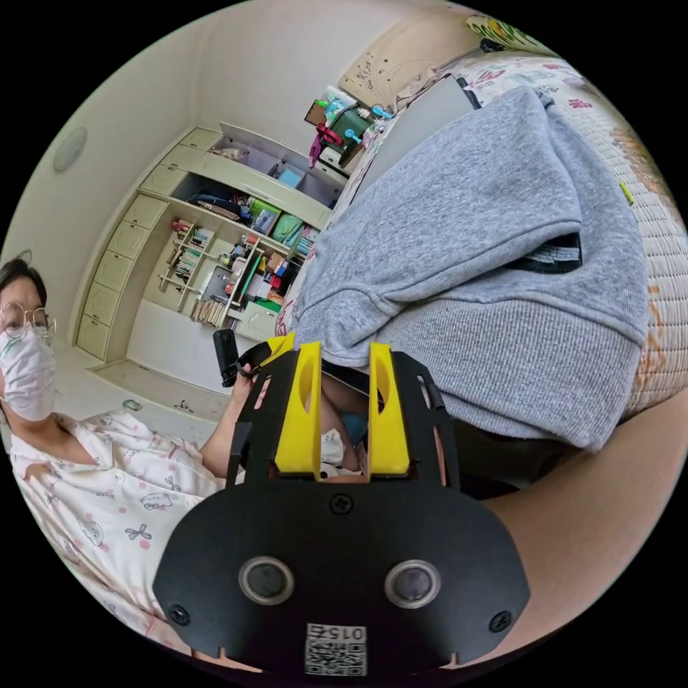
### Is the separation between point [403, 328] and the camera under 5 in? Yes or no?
no

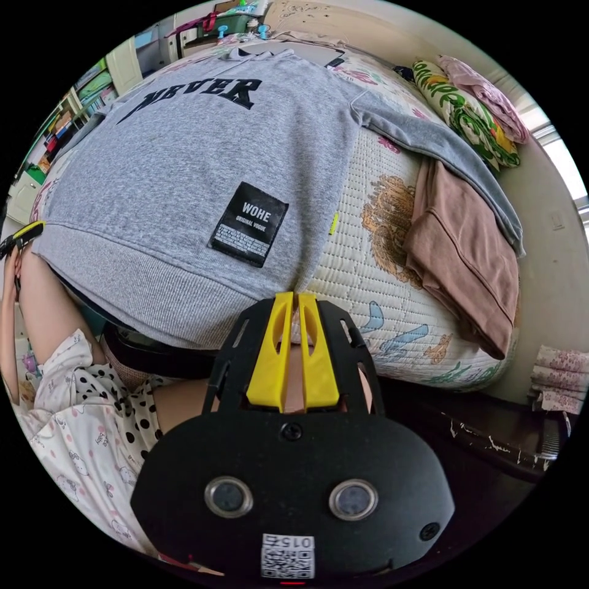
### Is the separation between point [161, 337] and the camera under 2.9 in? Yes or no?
no

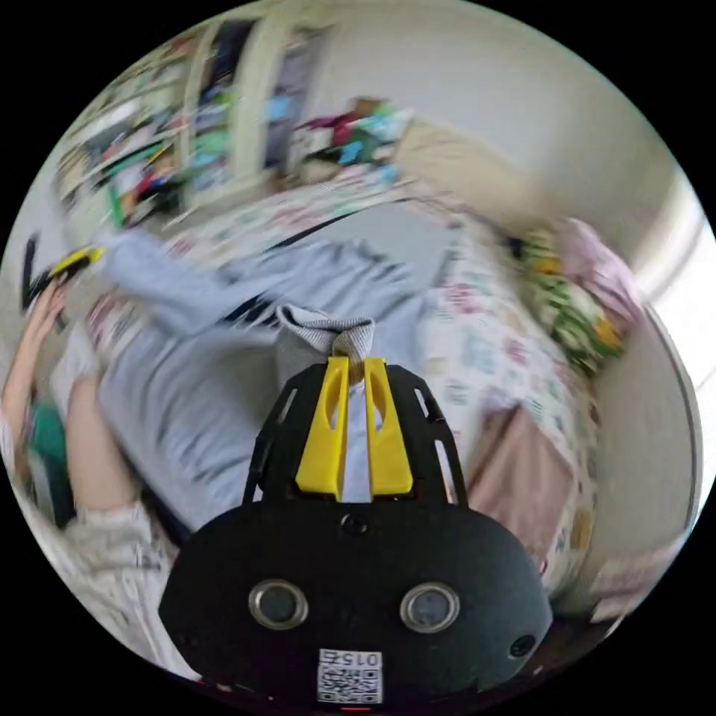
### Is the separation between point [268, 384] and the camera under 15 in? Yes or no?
yes

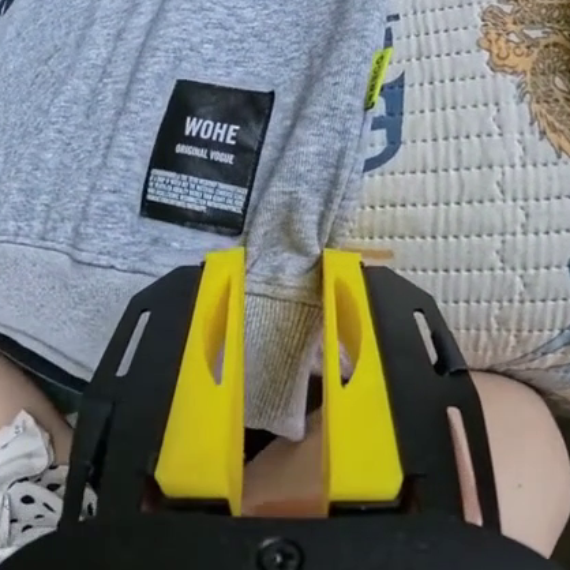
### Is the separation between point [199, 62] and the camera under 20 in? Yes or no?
yes

